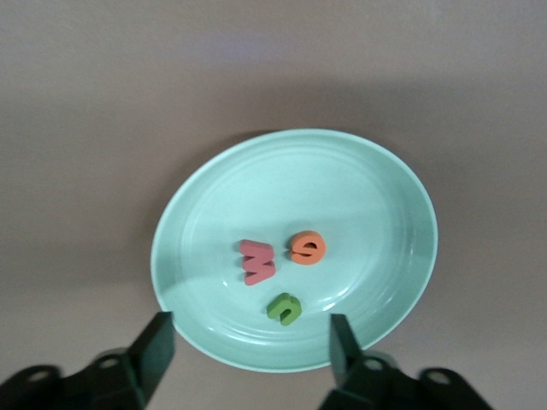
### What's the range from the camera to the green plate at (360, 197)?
It's 23.3 cm away.

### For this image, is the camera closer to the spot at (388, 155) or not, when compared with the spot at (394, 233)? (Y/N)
Y

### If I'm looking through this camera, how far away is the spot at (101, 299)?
The camera is 25.1 cm from the spot at (101, 299).

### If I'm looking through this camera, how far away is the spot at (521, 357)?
Maybe 34.0 cm.

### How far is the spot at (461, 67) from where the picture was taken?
The spot at (461, 67) sits about 21.1 cm away.

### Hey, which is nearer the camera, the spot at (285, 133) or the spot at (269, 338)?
the spot at (285, 133)

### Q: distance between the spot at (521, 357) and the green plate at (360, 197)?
That's roughly 27.6 cm.

